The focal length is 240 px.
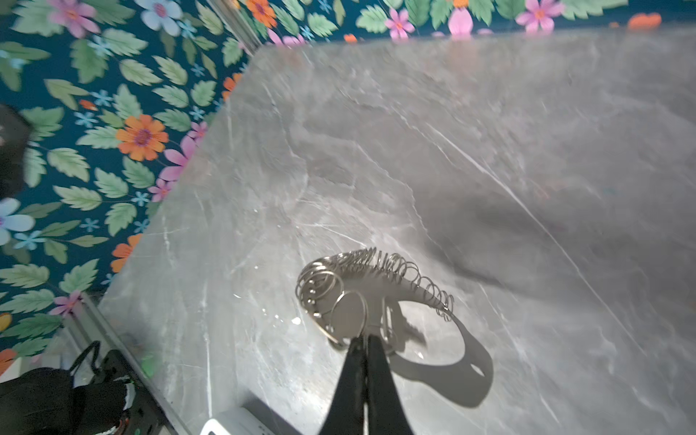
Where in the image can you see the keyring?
(395, 276)

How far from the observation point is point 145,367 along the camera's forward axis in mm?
415

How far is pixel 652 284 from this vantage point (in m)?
0.234

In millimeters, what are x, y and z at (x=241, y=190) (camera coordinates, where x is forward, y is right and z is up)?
(495, -251, 36)

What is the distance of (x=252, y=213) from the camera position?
0.459 meters

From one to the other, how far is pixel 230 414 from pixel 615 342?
1.411ft

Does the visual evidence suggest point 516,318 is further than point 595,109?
No

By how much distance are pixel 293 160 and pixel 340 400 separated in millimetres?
449

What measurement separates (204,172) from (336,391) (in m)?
0.628

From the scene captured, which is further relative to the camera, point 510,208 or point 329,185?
point 329,185

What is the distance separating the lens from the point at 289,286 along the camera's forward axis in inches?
14.69

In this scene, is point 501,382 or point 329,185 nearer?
point 501,382

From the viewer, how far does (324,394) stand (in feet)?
0.218

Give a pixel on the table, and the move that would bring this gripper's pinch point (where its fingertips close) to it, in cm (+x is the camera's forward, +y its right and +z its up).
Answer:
(489, 131), offset (25.7, 18.0, 15.6)

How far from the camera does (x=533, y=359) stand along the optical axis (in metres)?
0.244

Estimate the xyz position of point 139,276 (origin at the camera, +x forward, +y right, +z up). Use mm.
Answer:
(508, -471, -131)

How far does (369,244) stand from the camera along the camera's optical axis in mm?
353

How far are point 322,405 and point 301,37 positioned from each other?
0.758 metres

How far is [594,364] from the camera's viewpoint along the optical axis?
0.227m
